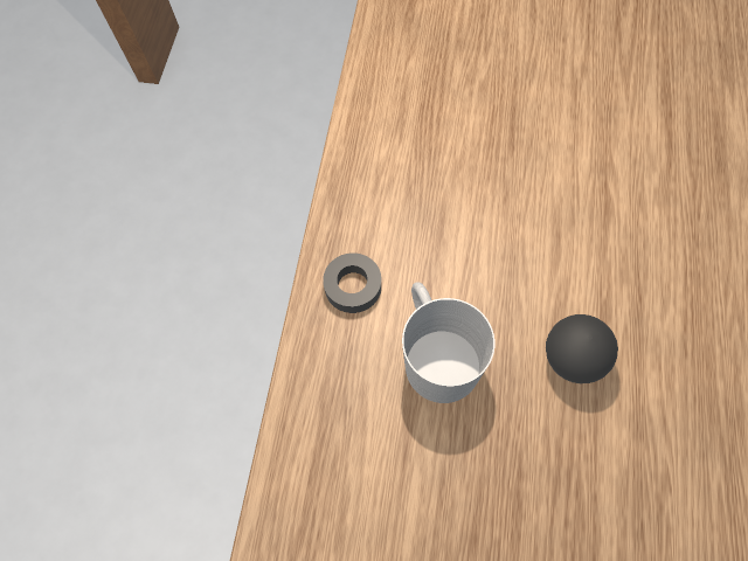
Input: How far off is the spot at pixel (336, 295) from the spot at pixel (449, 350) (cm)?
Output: 12.9 centimetres
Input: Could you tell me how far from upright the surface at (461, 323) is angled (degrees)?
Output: 3°
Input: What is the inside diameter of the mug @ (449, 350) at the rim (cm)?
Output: 8.1 centimetres
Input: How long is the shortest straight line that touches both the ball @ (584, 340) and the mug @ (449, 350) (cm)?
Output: 5.9 centimetres
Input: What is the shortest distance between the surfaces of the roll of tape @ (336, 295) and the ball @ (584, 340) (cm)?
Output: 17.5 centimetres
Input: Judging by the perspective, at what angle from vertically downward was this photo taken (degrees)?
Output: 24°
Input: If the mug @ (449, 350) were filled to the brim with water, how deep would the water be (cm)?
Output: 7.8 centimetres
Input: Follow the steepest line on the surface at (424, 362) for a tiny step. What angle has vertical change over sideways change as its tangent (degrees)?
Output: 0°
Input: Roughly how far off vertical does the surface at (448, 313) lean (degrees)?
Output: 3°
